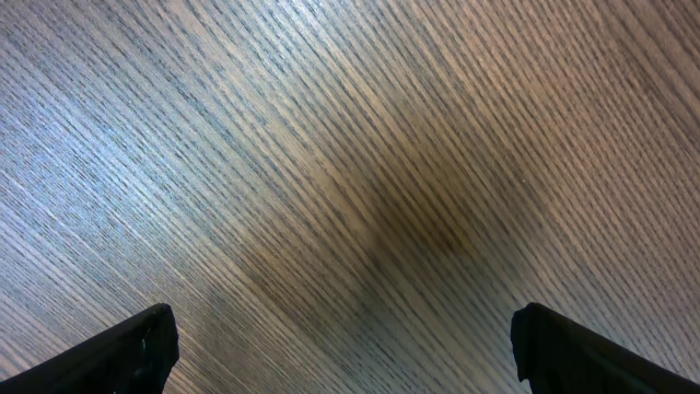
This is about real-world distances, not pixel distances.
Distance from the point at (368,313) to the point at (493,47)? 9 cm
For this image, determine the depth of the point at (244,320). 12 cm
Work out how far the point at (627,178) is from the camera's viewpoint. 11 cm
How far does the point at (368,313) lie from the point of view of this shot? 12 cm
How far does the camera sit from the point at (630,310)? 12 cm
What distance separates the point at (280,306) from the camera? 12 cm
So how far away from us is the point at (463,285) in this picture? 12 cm
